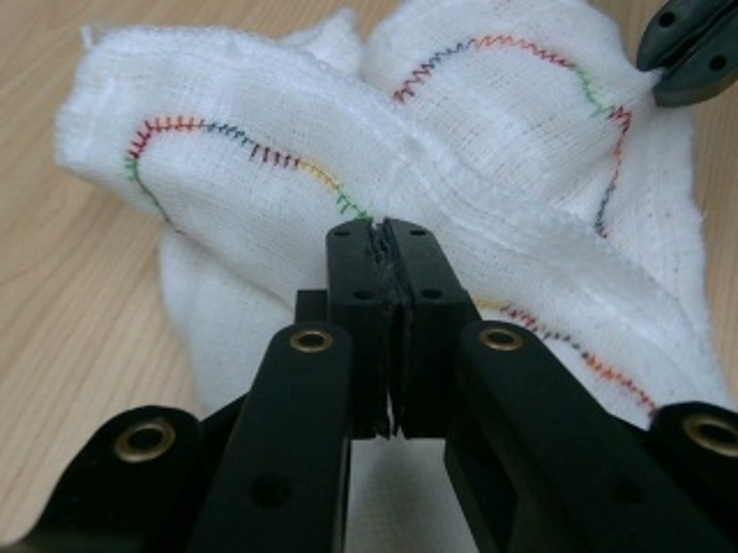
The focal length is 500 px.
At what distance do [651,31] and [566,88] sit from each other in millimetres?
21

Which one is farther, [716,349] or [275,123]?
[716,349]

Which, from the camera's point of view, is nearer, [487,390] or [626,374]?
[487,390]

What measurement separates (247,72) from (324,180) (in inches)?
1.14

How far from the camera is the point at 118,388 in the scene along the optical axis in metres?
0.137

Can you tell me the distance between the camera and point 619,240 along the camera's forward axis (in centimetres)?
13.4

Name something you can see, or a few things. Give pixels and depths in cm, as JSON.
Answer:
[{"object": "cloth", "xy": [231, 162], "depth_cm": 10.5}]

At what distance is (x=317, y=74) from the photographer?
0.352 feet

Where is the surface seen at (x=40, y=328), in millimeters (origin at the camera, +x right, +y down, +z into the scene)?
(-99, 16, 145)

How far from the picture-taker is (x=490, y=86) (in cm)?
11.9

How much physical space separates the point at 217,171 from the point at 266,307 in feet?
0.112

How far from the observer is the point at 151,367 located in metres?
0.140

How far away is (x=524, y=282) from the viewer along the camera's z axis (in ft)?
0.349

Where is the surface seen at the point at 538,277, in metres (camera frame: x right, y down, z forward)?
(0.035, 0.000, 0.106)

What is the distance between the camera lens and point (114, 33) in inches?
4.71

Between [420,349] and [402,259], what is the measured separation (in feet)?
0.059

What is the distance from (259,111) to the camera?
0.347 ft

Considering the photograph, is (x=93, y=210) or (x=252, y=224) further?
(x=93, y=210)
